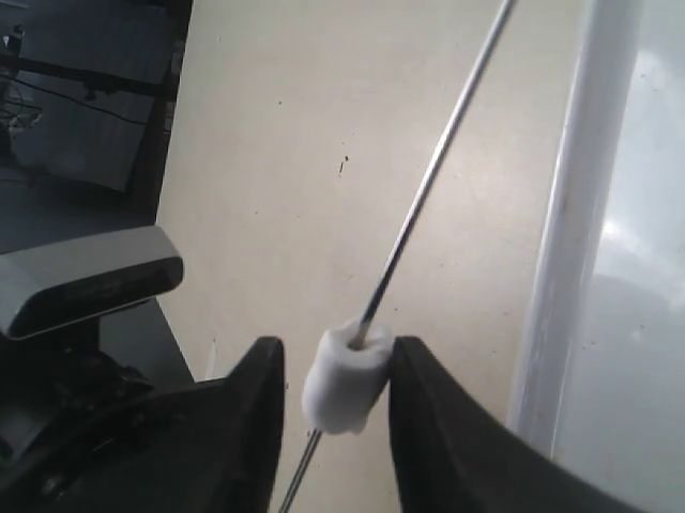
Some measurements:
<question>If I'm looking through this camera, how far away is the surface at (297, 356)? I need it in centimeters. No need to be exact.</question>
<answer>41 cm</answer>
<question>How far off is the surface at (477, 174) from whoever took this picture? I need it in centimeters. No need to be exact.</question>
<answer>26 cm</answer>
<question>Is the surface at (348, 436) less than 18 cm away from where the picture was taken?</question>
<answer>No</answer>
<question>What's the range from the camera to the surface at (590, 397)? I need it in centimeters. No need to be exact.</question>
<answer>20 cm</answer>
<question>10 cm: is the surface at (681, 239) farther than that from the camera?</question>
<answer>Yes</answer>
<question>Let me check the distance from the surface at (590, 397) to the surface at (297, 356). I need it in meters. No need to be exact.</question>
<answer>0.25 m</answer>
